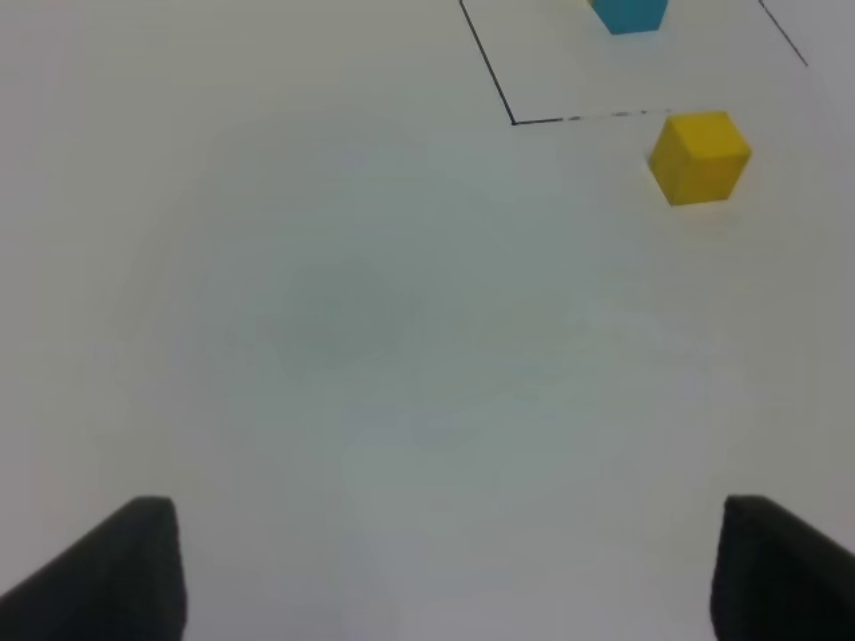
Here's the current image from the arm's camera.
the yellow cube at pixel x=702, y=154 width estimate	5.9 cm.
